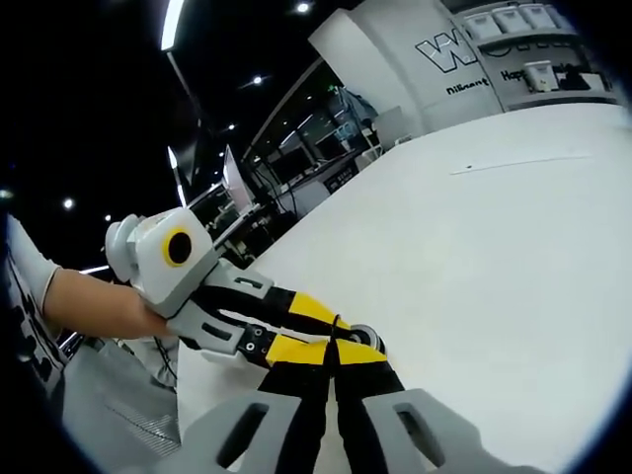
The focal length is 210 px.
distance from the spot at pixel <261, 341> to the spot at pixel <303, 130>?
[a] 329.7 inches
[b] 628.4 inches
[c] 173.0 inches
c
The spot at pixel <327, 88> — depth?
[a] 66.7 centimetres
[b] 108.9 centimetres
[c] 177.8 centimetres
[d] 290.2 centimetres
d
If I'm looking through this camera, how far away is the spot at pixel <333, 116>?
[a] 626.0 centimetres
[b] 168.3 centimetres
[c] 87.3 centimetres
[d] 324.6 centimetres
d
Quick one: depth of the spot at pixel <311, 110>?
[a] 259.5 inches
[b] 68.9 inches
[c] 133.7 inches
c
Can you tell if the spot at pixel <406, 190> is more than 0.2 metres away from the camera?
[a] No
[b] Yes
b
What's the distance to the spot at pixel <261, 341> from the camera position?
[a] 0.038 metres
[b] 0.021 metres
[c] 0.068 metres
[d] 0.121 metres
d
